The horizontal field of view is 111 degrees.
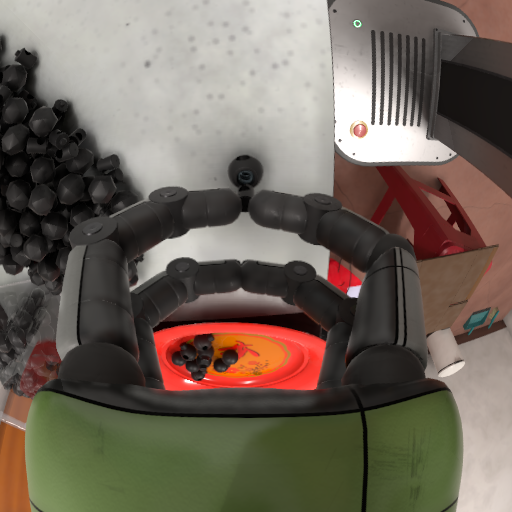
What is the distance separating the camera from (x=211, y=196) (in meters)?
0.10

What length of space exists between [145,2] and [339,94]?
0.53 m

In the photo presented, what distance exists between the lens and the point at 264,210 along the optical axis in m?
0.10

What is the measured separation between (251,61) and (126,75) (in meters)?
0.06

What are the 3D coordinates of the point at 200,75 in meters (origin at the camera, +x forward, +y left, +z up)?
(0.107, 0.027, 0.088)

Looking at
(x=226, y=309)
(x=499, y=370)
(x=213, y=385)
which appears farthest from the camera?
(x=499, y=370)

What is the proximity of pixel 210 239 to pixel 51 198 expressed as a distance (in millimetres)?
106

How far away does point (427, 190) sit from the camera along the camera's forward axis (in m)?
0.72

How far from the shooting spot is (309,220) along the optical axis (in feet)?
0.33

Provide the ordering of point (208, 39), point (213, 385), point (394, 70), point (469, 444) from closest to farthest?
point (208, 39) < point (213, 385) < point (394, 70) < point (469, 444)

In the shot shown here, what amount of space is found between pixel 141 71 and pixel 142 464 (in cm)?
14.9

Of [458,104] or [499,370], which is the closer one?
[458,104]

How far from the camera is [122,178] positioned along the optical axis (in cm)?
13.9

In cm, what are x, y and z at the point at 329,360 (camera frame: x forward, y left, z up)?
(8.8, -2.6, -3.8)

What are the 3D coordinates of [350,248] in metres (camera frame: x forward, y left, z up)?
(0.088, -0.033, 0.003)

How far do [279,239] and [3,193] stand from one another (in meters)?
0.19

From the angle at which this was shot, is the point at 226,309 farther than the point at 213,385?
No

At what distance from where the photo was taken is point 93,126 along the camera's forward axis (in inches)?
4.67

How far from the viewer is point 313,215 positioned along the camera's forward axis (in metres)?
0.10

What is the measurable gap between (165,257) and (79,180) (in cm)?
8.8

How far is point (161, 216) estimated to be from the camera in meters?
0.09

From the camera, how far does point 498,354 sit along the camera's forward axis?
5.448 feet

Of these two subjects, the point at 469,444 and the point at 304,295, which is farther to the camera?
the point at 469,444
